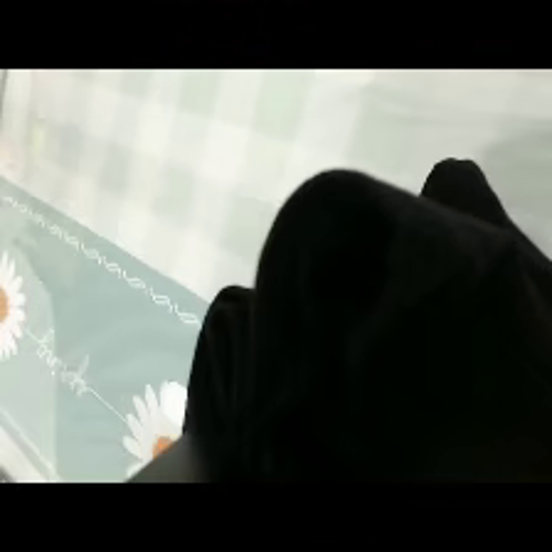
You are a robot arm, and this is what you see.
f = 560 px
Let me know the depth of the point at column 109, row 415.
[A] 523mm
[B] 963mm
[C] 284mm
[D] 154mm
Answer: [A] 523mm
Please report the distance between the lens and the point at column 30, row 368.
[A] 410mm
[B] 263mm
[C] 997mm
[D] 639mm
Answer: [D] 639mm
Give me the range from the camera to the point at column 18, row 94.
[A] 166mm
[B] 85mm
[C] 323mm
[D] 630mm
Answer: [D] 630mm
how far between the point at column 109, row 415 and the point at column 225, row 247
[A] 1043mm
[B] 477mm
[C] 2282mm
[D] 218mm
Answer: [D] 218mm
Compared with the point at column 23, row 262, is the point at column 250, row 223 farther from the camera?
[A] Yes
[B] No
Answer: [B] No
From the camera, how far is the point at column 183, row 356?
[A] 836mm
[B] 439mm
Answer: [B] 439mm
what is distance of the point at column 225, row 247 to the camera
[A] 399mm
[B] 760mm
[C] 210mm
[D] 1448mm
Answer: [A] 399mm
